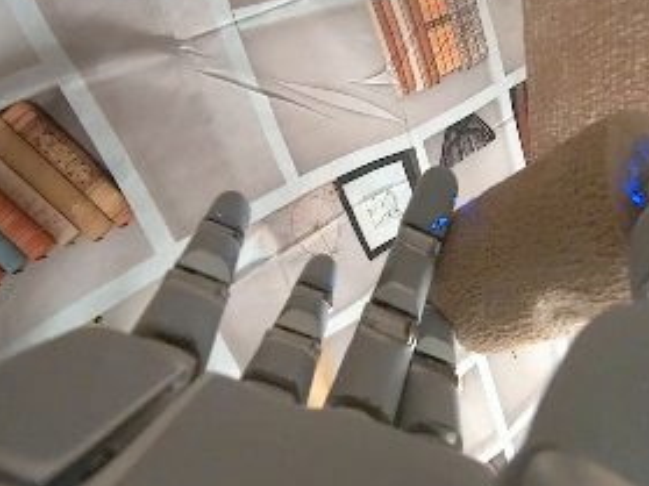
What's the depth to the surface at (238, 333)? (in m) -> ~0.500 m
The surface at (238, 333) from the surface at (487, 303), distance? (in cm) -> ~38.8 cm
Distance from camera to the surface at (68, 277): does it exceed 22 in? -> No
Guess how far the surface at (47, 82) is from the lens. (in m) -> ~0.441 m
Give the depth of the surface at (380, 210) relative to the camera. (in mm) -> ~616 mm
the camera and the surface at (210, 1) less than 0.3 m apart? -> No
